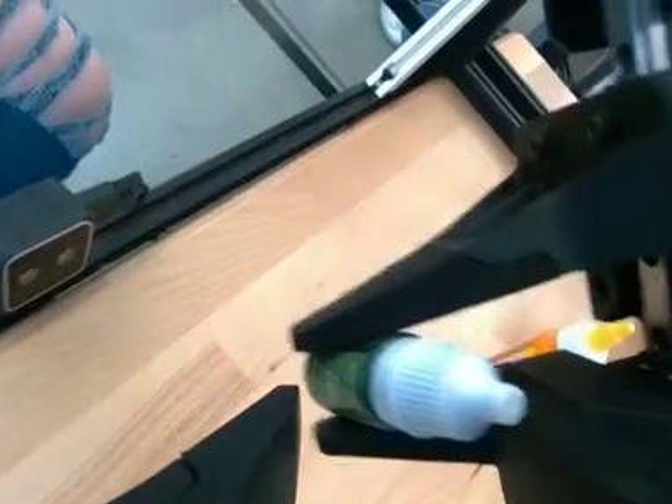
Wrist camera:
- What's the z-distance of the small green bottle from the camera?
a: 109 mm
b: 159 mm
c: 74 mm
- a
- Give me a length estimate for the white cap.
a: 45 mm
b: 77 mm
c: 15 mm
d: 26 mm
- d
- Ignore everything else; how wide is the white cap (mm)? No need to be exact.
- 16 mm
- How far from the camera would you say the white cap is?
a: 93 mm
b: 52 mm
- a
